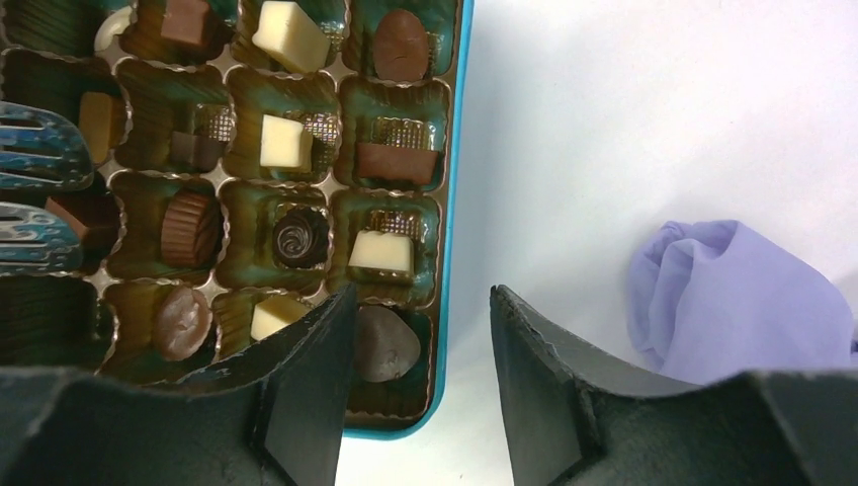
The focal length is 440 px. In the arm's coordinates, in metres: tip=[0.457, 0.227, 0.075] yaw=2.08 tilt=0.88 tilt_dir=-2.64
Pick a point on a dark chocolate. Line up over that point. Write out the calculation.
Dark chocolate: pixel (388, 345)
Spot straight below the gripper: (421, 282)
Error right in the picture: about -0.014 m
Error up in the picture: about -0.028 m
Picture right, in the arm's axes = (cos(yaw), sin(yaw)) = (cos(2.08), sin(2.08)) = (-0.487, 0.873)
Picture up, in the arm's axes = (-sin(yaw), cos(yaw)) = (-0.873, -0.487)
Move = error right * picture right + error up * picture up = -0.014 * (-0.487, 0.873) + (-0.028) * (-0.873, -0.487) = (0.031, 0.001) m
Target = tip + move = (0.457, 0.227) + (0.031, 0.001) = (0.488, 0.228) m
Distance to move = sqrt(0.031^2 + 0.001^2) = 0.031 m
Lined up before the move (within 0.02 m)? 0.031 >= 0.02, so no
